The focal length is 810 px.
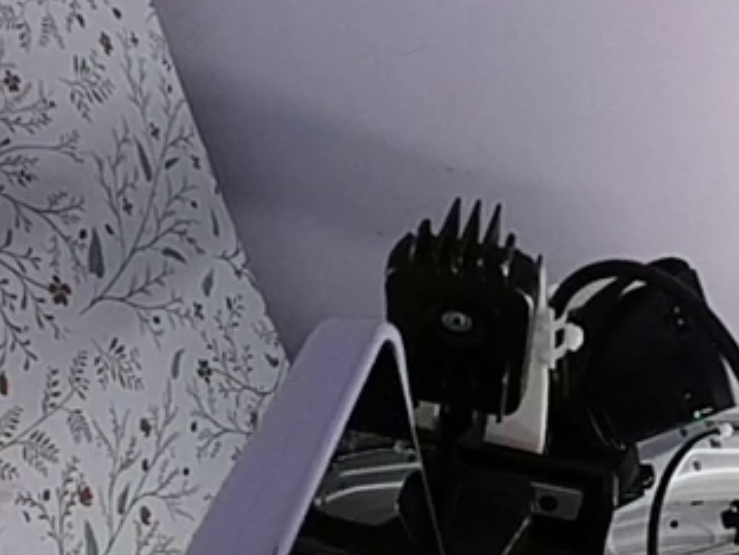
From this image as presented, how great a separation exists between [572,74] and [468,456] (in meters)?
0.49

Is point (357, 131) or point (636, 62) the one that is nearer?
point (636, 62)

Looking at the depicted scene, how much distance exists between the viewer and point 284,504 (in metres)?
0.09

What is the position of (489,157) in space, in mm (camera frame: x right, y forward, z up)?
(104, 686, 104)

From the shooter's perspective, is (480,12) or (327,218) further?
(327,218)

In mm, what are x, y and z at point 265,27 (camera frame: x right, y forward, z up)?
(-93, 673, 216)

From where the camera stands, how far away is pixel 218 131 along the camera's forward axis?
71.3 centimetres

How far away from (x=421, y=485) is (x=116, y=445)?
0.973 feet

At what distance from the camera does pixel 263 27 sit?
674 millimetres

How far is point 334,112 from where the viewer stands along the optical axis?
69.2 cm

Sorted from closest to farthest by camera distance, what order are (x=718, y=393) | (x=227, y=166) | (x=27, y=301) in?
(x=718, y=393) → (x=27, y=301) → (x=227, y=166)

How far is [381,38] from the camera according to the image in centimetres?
66.3

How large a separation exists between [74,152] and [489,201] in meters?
0.36

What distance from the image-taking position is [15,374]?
389 mm

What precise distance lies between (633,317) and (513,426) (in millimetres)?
80

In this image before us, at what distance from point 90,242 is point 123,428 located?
116mm

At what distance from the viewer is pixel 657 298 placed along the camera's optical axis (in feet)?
0.91

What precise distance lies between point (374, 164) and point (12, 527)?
450mm

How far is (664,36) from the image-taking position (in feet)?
2.05

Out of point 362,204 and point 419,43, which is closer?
point 419,43

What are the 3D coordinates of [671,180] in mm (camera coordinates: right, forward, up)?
(264, 667, 85)

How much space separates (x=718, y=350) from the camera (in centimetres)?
26.7

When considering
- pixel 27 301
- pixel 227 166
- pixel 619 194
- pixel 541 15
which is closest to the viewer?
pixel 27 301
